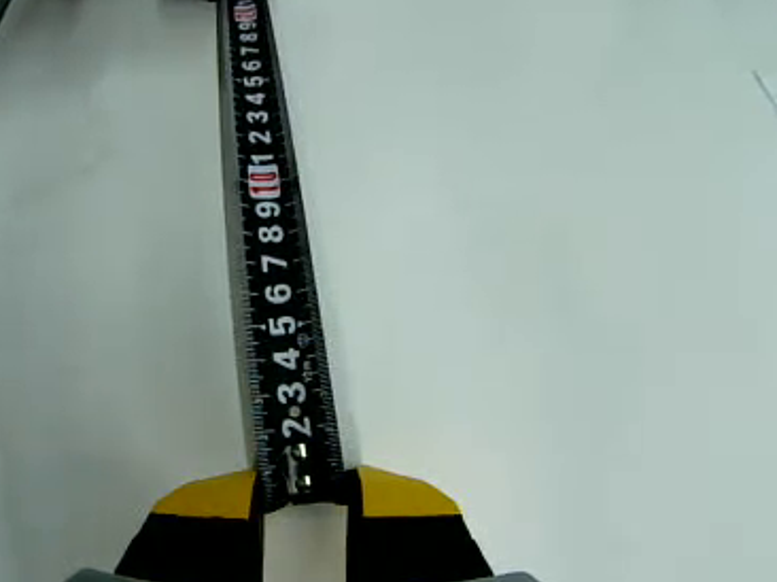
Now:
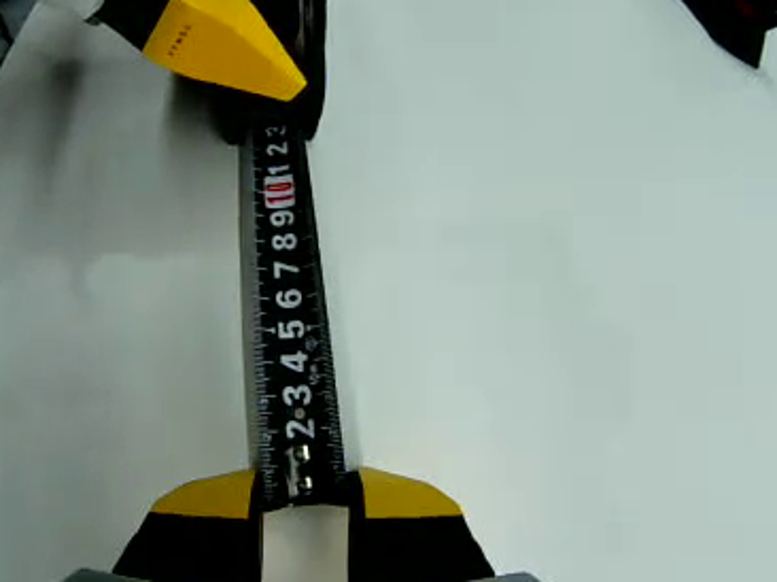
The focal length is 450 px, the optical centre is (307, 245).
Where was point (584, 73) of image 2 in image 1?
out of view
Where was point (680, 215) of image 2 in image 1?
[600, 56]
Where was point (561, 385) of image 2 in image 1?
[489, 154]
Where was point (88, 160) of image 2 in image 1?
[96, 30]
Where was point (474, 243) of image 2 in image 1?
[403, 56]
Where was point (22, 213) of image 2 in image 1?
[40, 71]
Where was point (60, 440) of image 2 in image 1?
[59, 216]
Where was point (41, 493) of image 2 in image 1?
[35, 265]
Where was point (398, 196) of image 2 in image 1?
[340, 30]
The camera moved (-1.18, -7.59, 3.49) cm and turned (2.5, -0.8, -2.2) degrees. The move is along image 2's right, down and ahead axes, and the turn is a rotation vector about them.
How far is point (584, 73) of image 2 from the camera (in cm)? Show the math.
Match in image 1: out of view, so can't triangulate
Depth by eye ≈ 20.3 cm
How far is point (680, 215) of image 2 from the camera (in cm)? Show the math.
Match in image 1: (600, 56)
Lens distortion: too large to triangulate
Depth by eye ≈ 16.4 cm
